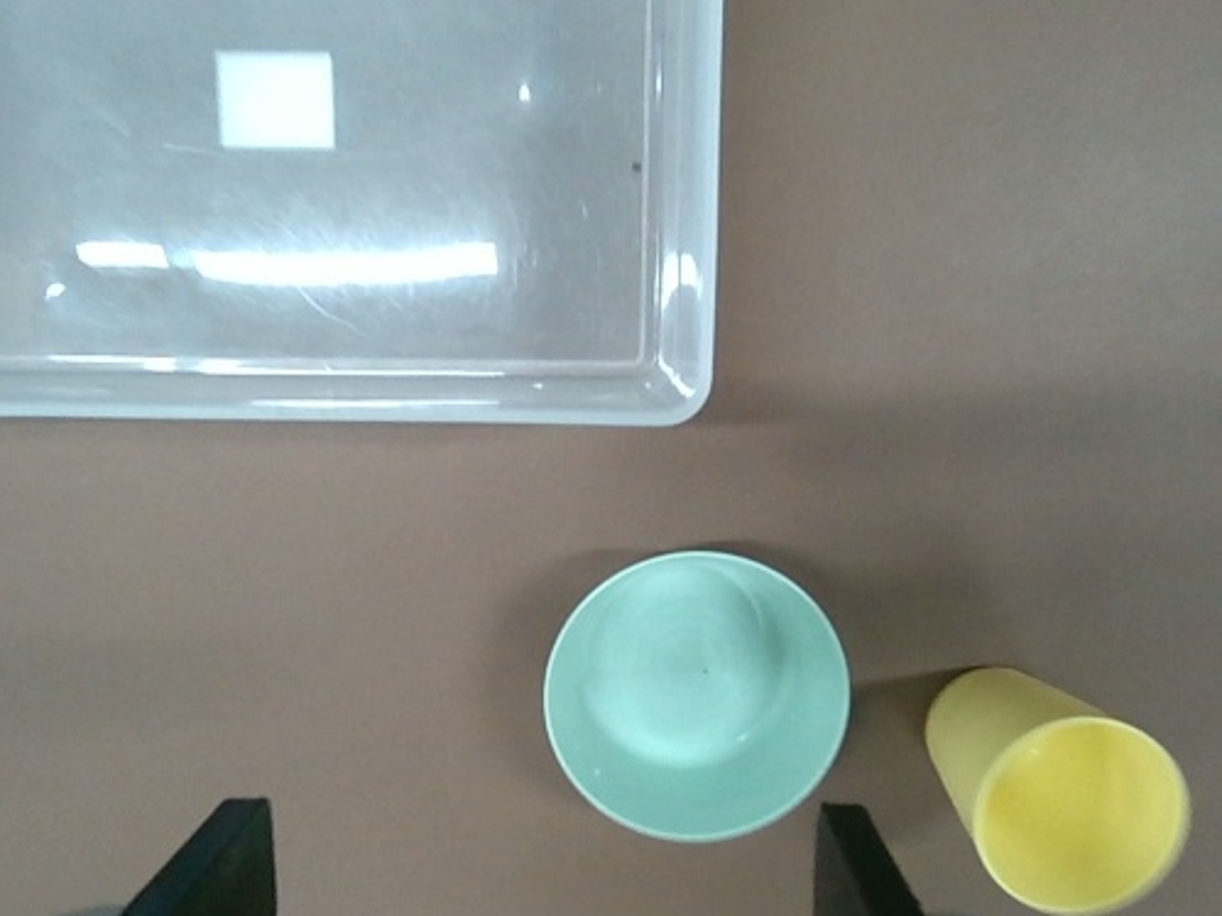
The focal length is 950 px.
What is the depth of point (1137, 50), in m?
0.372
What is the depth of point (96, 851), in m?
0.427
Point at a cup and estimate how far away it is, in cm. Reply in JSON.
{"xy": [1071, 799], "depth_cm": 39.4}
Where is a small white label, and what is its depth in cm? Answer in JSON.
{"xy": [277, 94], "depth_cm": 37.4}
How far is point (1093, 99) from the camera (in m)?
0.375
